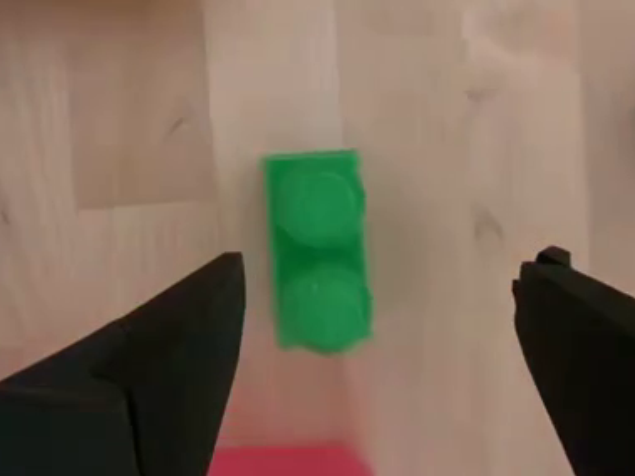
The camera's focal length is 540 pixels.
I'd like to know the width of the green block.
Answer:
1.1 inches
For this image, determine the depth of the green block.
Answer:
6.2 inches
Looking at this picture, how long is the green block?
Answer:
2.3 inches
